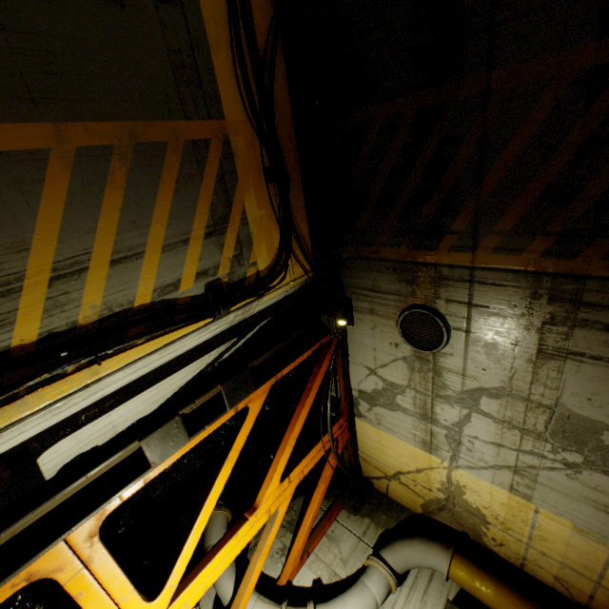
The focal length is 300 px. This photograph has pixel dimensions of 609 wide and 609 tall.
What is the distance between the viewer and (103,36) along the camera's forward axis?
8.07 feet

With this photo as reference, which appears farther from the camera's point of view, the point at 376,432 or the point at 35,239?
the point at 376,432

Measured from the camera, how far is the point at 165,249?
3.12 metres

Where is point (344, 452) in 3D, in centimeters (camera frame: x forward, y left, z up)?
(782, -104, -380)

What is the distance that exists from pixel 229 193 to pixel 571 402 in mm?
4967

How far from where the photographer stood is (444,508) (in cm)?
620

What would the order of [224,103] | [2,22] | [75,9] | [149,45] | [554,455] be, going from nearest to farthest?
[2,22] < [75,9] < [149,45] < [224,103] < [554,455]

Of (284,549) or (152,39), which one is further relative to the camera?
(284,549)

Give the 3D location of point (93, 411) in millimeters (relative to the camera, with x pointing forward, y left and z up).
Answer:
(3373, 2335, -1186)

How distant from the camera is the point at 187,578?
14.0 feet

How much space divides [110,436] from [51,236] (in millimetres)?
3603

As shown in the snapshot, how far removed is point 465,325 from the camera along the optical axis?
172 inches

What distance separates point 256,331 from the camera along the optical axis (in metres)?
5.61

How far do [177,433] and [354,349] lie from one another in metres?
3.58

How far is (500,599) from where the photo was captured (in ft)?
16.4

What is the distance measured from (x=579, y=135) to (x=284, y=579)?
27.1 ft

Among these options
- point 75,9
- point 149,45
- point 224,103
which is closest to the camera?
point 75,9

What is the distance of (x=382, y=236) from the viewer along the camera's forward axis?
4660mm

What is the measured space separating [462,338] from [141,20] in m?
5.10

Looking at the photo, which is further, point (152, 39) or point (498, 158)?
point (498, 158)

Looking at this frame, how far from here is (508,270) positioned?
3.72m

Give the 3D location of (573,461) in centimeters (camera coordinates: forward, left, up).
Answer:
(413, -365, -212)

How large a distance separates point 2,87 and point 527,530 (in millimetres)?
8395
